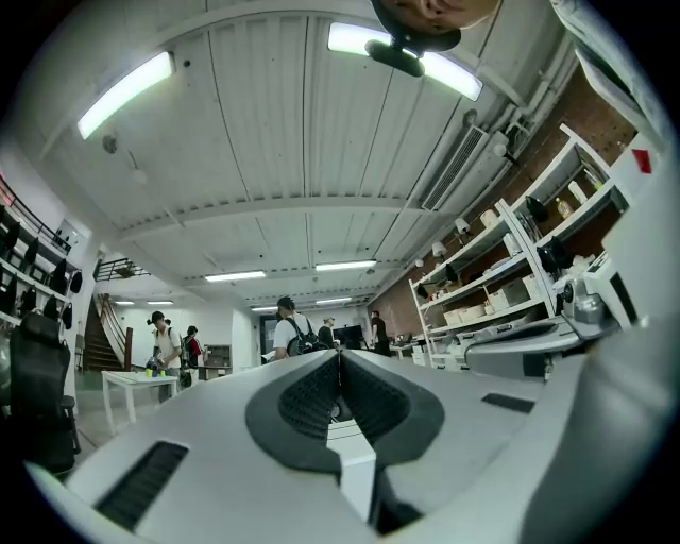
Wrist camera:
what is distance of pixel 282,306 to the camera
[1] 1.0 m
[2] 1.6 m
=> [2] 1.6 m
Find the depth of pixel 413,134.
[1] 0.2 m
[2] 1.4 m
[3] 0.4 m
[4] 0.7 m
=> [2] 1.4 m
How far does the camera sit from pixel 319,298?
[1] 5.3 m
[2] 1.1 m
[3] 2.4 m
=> [1] 5.3 m
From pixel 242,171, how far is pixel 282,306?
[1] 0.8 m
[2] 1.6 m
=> [2] 1.6 m
